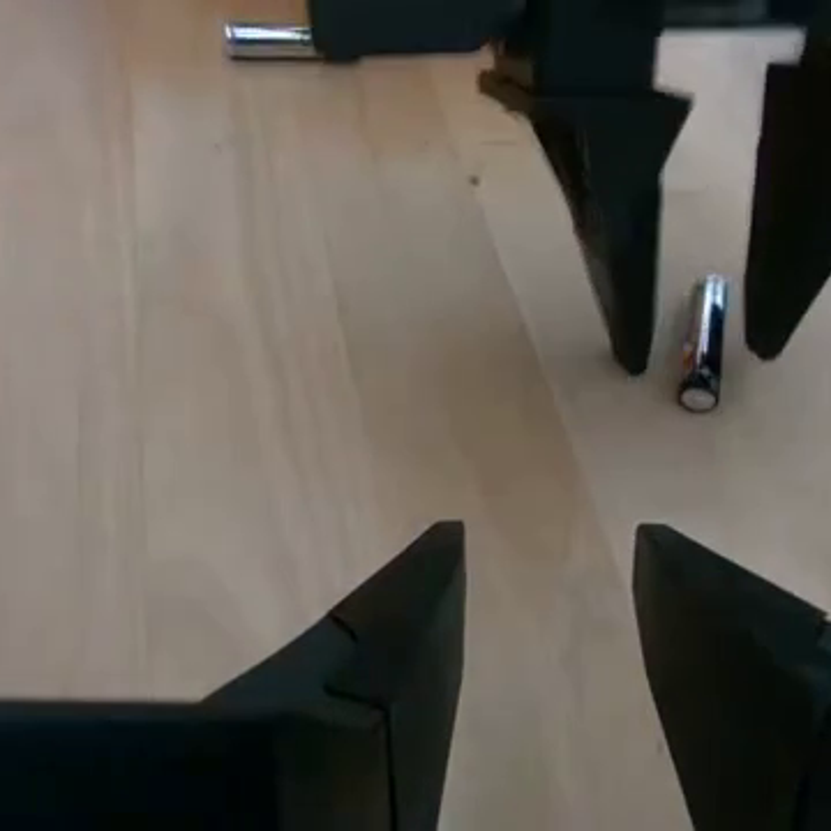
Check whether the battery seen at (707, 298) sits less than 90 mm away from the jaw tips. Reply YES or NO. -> NO
